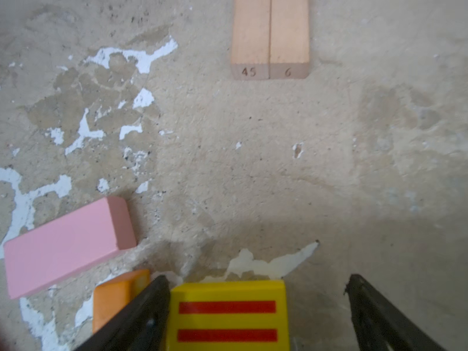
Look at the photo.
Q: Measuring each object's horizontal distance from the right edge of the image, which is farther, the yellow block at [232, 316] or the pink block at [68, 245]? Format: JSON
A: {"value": "the pink block"}
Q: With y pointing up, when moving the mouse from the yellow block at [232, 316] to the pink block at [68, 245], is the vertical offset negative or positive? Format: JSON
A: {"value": "positive"}
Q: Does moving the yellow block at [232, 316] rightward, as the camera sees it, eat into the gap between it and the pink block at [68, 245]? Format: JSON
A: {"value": "no"}
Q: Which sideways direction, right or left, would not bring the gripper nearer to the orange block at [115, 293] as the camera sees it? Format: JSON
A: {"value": "right"}
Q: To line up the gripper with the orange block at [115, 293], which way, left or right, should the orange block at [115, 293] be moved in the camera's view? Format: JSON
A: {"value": "right"}
